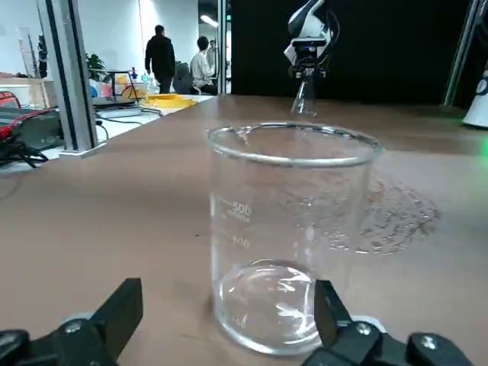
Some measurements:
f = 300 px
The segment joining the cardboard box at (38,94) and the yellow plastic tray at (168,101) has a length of 16.3 inches.
